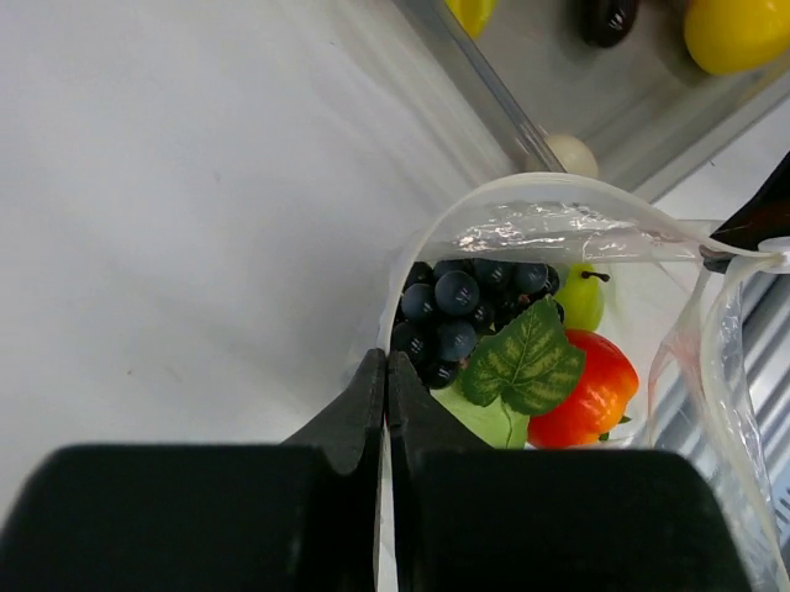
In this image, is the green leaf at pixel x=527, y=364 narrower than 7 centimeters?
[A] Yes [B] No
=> A
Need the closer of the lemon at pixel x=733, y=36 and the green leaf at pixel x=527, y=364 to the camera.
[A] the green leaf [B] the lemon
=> A
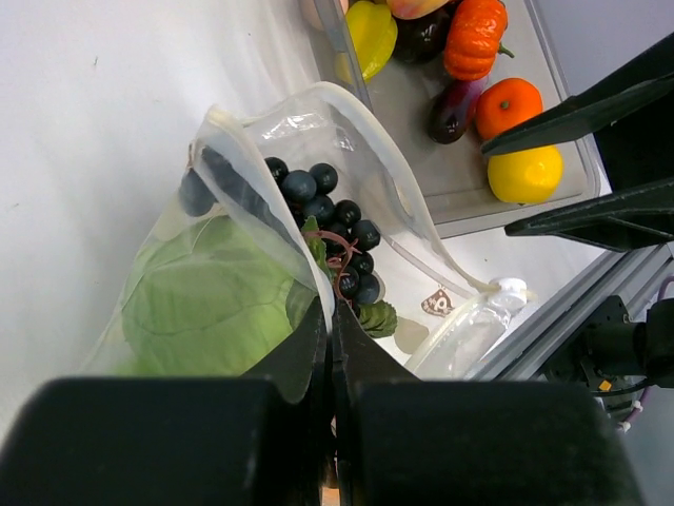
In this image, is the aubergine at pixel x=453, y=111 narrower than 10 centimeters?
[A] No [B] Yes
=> B
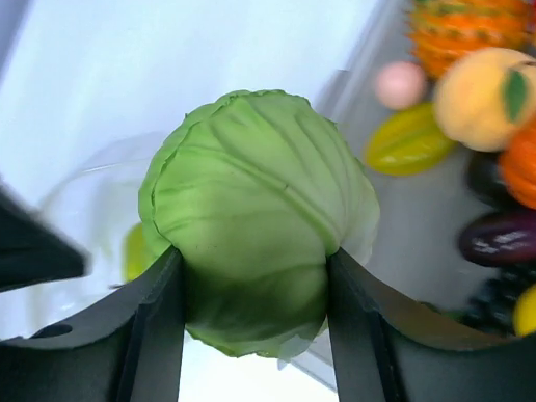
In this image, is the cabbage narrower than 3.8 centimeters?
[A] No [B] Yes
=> A
